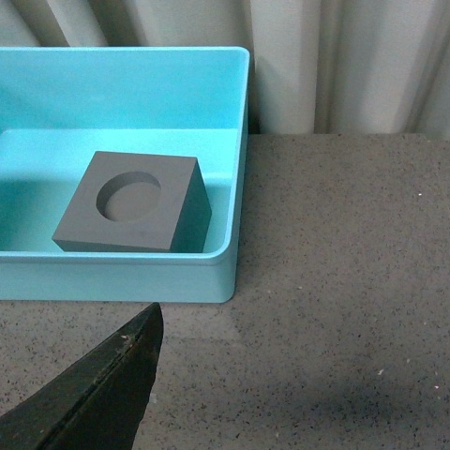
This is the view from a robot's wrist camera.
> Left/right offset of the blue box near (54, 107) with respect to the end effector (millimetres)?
Left: 264 millimetres.
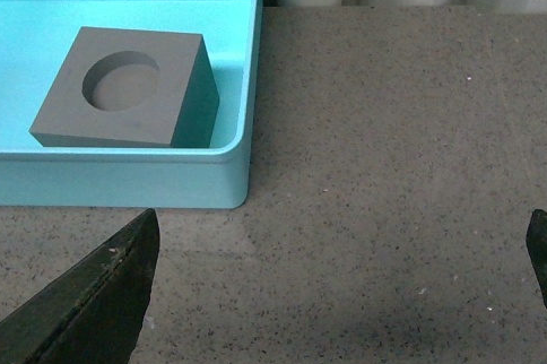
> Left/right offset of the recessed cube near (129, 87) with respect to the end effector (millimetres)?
Left: 121 millimetres.
